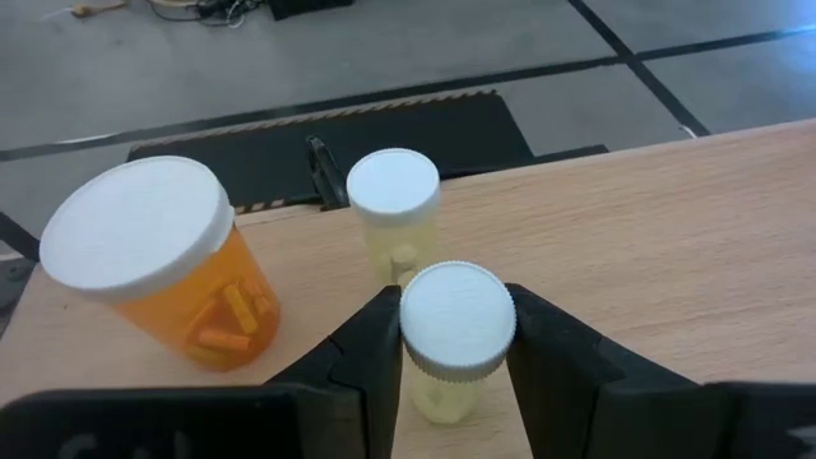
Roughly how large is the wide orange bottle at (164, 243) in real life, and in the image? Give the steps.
Physical span ≈ 7.1 cm
Opposite edges: (76, 191), (278, 310)
Span in pixels = √((278 − 76)² + (310 − 191)²) = 234 px
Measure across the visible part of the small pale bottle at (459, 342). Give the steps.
Physical span ≈ 2.2 cm
Opposite edges: (404, 342), (510, 342)
Span in pixels = 510 − 404 = 106 px
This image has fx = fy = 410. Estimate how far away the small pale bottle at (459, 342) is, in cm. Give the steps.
Depth = focal length × physical span / span in pixels = 410 × 2.2 / 106 = 8.5 cm
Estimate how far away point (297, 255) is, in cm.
17.7
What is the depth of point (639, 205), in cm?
18.5
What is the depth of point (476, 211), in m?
0.186
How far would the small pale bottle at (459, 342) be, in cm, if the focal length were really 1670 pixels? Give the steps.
Depth = focal length × physical span / span in pixels = 1670 × 2.2 / 106 = 34.7 cm
